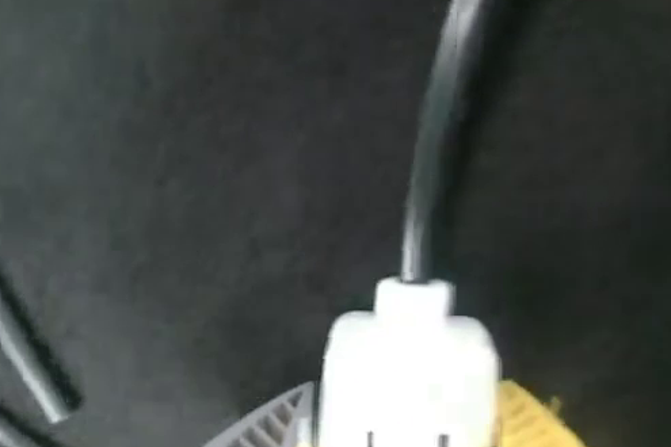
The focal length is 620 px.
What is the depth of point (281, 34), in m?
0.106
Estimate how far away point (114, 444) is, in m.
0.140
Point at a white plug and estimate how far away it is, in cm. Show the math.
Pixel: (411, 375)
Opposite edges: (319, 431), (489, 443)
Span in pixels = sqrt((489 - 319)^2 + (443 - 431)^2) = 170 px
Real span ≈ 3.0 cm
Depth = focal length * real span / span in pixels = 620 * 3.0 / 170 = 10.9 cm
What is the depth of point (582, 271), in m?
0.113
